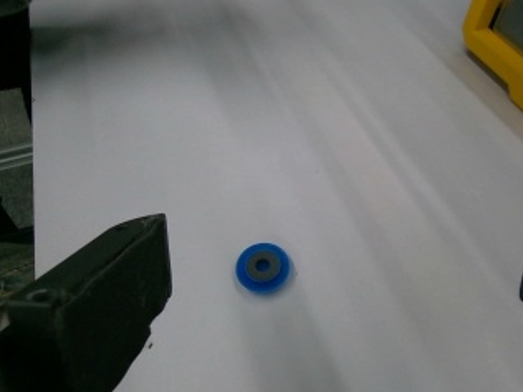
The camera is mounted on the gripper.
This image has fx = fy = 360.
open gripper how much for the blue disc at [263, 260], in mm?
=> 27 millimetres
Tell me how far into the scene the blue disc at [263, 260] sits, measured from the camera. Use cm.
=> 19.7 centimetres
